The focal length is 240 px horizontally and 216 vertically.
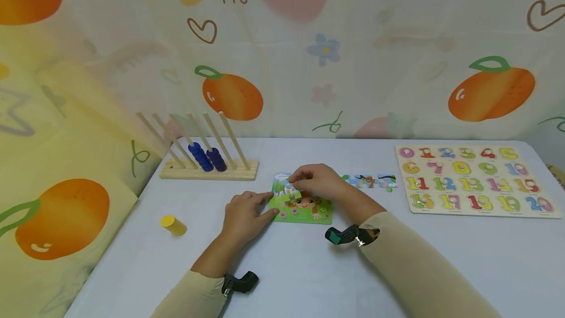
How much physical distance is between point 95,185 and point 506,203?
0.86m

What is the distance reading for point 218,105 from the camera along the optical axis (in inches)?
25.85

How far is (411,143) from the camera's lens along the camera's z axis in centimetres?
64.7

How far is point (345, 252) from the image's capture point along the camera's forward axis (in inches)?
18.36

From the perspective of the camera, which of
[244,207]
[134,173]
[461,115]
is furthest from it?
[134,173]

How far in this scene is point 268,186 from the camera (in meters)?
0.61

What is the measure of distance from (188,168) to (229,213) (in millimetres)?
224

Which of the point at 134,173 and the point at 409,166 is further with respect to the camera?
the point at 134,173

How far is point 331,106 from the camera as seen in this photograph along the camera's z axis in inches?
23.85

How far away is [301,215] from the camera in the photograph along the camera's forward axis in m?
0.54

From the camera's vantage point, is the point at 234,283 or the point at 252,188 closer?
the point at 234,283

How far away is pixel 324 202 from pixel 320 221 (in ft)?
0.18

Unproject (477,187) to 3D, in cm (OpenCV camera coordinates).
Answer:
(44.3, 7.2, 52.1)

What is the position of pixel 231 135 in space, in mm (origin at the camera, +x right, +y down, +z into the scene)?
(-112, -59, 547)

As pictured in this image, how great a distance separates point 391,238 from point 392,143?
367 mm

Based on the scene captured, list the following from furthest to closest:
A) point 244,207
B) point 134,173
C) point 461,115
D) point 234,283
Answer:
point 134,173 → point 461,115 → point 244,207 → point 234,283

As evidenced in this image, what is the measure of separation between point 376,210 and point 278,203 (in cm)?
23.7

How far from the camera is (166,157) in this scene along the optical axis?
72.3 centimetres

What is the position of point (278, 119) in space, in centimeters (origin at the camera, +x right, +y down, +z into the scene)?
(-1.0, -12.1, 67.2)

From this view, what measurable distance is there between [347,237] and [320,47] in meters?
0.41

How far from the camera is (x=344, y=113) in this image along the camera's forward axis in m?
0.62

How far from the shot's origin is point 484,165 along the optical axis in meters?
0.56
